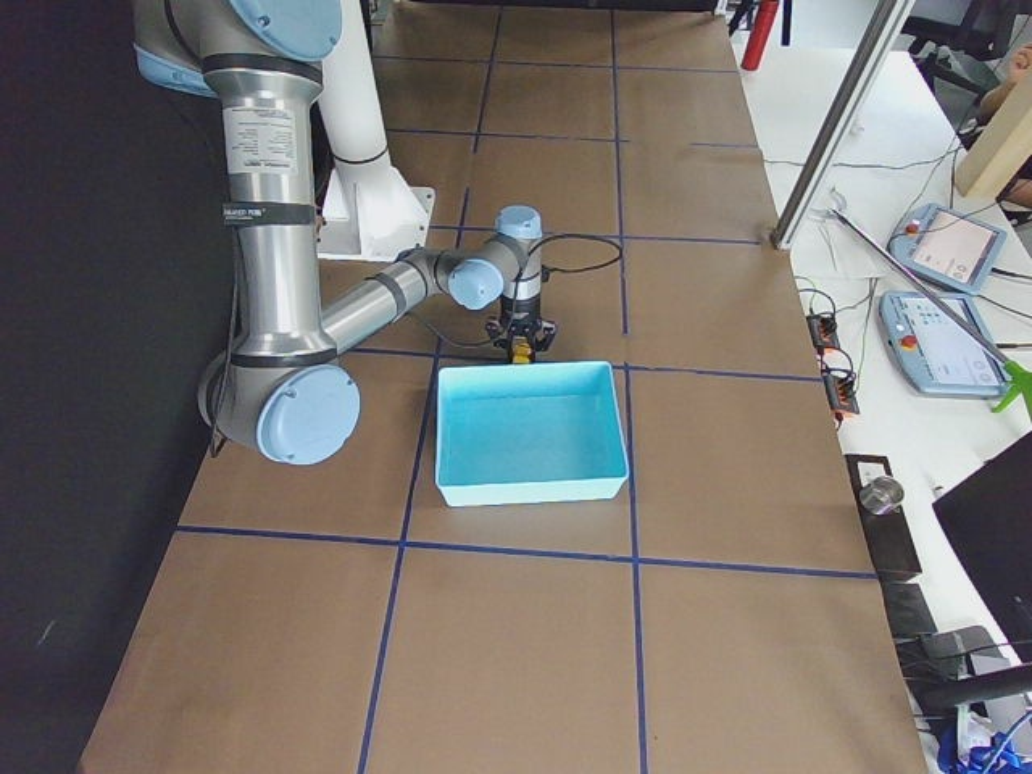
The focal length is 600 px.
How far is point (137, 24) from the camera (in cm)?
63.9
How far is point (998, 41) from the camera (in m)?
3.001
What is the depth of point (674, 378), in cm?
122.4
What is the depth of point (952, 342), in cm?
134.2
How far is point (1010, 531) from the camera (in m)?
0.856
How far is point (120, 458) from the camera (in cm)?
102.7
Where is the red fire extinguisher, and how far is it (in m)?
(752, 57), 2.095 m
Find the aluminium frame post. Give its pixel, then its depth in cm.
(886, 24), 101.6 cm
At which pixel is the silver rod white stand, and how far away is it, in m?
(1016, 379), 1.250 m
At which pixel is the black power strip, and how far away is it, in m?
(839, 386), 1.285 m
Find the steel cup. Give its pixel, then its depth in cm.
(881, 495), 108.6 cm
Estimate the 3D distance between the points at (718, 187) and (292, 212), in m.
1.274
